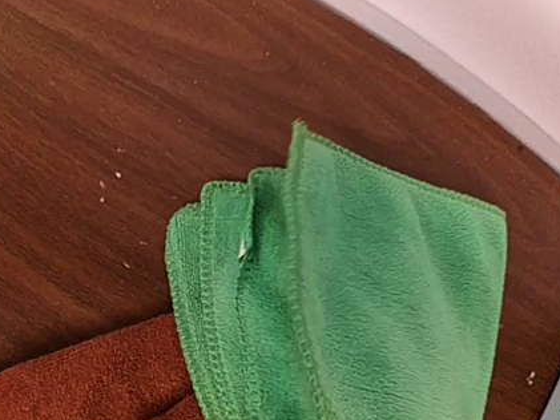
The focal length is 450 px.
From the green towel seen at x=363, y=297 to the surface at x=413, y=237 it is 4.2 cm.
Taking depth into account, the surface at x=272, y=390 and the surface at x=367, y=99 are 15.9 cm apart.
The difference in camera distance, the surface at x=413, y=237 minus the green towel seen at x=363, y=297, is 2.7 cm.
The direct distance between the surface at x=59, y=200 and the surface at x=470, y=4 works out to 23.8 cm.
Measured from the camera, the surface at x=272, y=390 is 13.2 cm away.
